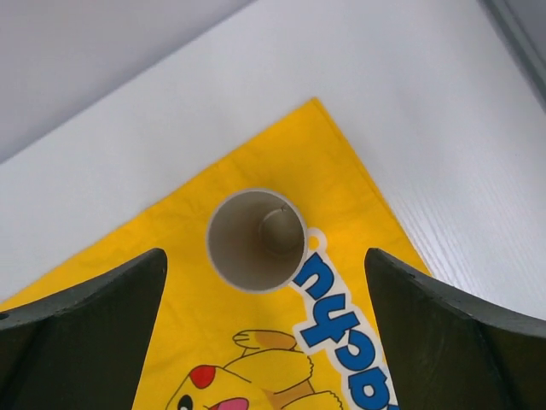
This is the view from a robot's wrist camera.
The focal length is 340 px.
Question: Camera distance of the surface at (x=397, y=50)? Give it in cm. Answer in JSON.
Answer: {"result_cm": 38.1}

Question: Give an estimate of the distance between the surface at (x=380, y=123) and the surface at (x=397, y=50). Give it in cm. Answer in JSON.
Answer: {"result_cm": 8.6}

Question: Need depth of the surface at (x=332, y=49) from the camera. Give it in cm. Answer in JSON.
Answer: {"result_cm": 39.7}

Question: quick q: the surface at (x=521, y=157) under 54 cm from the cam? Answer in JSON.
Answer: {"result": true}

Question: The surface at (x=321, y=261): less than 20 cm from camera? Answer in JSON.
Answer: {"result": false}

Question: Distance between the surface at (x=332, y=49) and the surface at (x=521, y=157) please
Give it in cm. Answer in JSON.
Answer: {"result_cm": 24.1}

